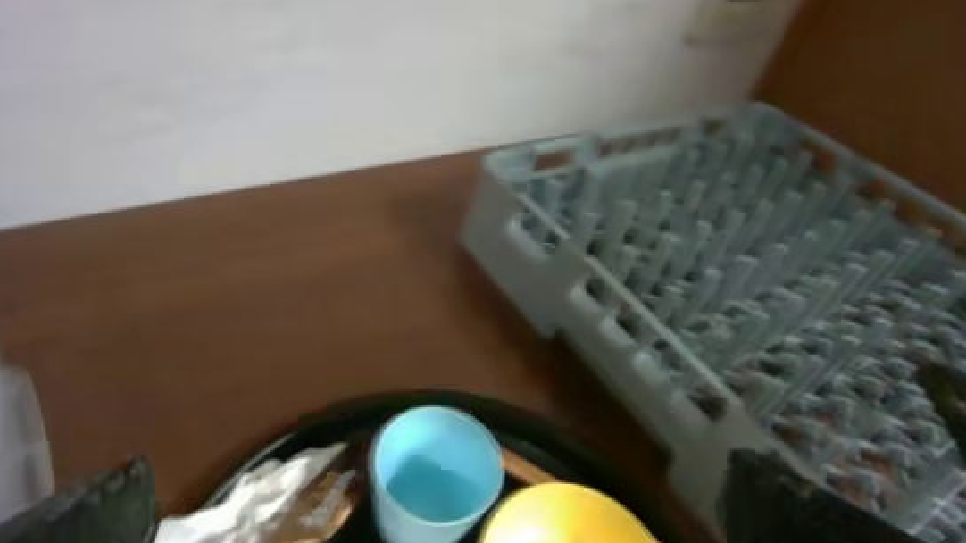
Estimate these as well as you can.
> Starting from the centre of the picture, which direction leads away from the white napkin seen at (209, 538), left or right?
right
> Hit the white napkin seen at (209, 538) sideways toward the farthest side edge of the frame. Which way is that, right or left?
right
